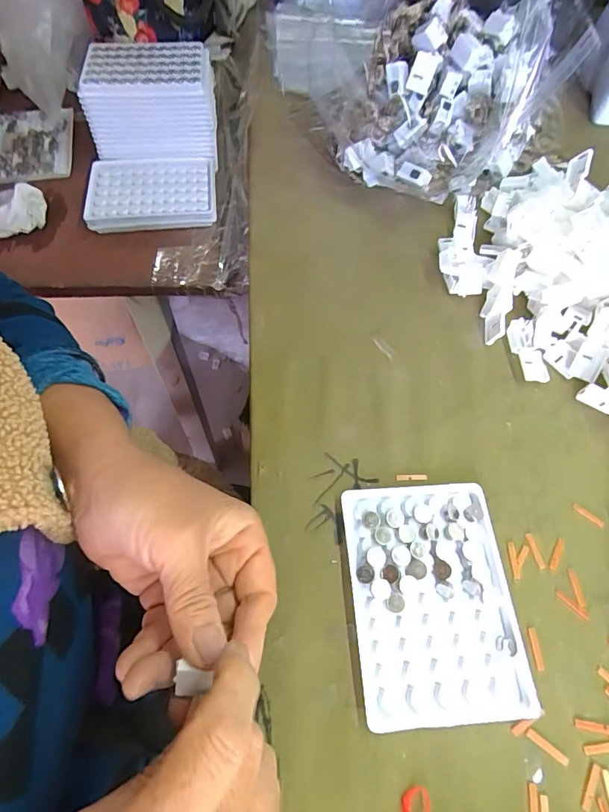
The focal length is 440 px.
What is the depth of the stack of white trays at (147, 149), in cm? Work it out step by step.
Edge pixels: (147, 43), (147, 230)
Real span ≈ 19.7 cm
Span in the image = 230 − 43 = 187 px
Depth = focal length × real span ÷ span in the image = 440 × 19.7 ÷ 187 = 46.4 cm
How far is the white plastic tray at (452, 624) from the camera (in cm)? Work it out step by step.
Edge pixels: (427, 485), (455, 726)
Real span ≈ 14.5 cm
Span in the image = √((455 − 427)² + (726 − 485)²) = 243 px
Depth = focal length × real span ÷ span in the image = 440 × 14.5 ÷ 243 = 26.3 cm
